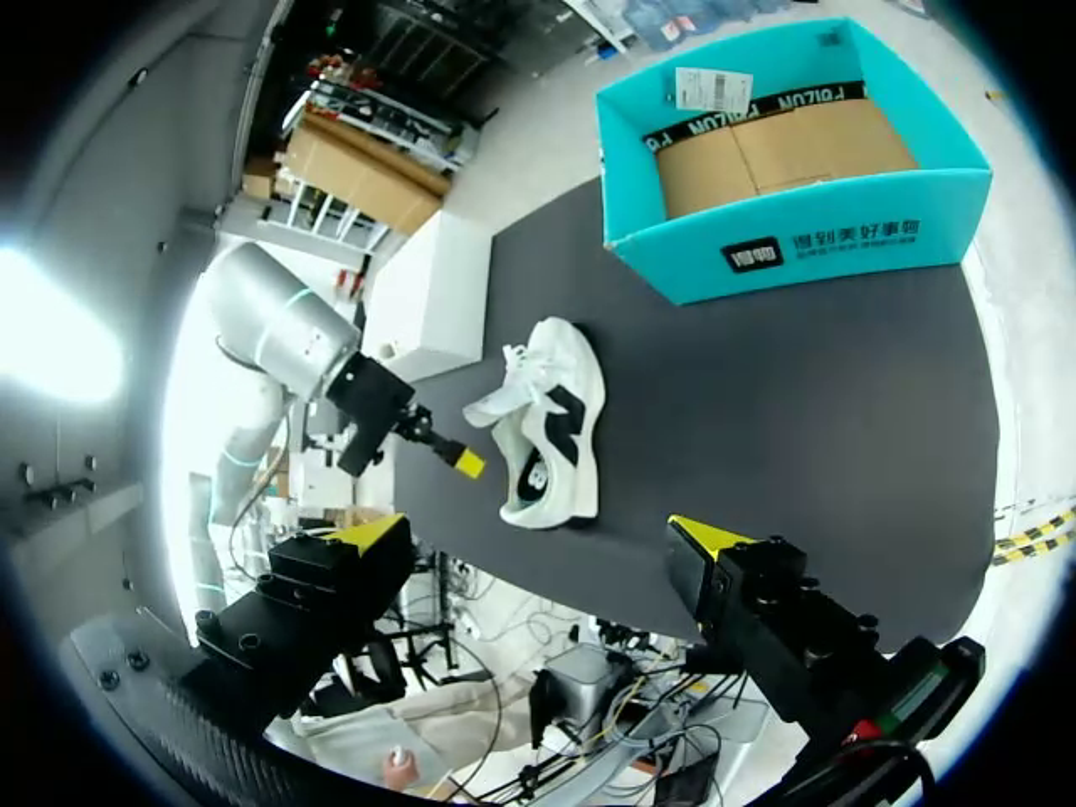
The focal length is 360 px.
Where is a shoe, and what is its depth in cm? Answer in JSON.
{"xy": [547, 404], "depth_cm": 44.0}
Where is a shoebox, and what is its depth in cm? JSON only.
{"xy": [782, 155], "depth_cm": 30.5}
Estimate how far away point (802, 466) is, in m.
0.282
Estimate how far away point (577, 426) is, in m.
0.453
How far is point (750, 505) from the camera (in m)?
0.315
